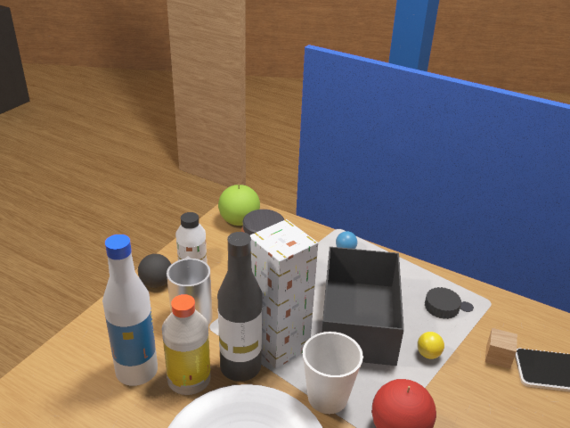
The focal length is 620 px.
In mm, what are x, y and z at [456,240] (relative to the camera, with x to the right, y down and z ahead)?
(397, 61, 1441)

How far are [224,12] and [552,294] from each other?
1722 mm

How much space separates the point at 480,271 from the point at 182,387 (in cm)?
84.8

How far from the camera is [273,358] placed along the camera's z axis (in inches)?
35.31

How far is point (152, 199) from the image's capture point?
288.5cm

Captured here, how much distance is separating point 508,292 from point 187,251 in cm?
55.0

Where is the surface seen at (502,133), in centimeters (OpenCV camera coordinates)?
(44.2, -16.3, 126.1)

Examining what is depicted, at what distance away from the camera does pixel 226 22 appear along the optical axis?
2532mm

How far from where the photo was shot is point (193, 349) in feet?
2.681

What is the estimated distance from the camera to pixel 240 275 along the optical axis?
792mm

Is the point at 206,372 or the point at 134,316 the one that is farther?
the point at 206,372

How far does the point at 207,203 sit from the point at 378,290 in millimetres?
1900

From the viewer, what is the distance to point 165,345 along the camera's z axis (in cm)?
82.6

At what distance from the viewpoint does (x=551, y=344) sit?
96.5cm

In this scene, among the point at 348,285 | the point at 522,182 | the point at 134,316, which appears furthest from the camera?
the point at 522,182

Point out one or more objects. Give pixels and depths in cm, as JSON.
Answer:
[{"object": "box", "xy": [284, 289], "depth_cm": 82.6}, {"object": "bin", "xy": [365, 301], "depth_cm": 102.6}, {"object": "cap", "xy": [443, 302], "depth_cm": 100.8}, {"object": "bottle", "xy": [186, 347], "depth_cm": 81.0}]

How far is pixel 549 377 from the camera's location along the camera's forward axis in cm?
90.0

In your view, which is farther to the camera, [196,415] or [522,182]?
[522,182]
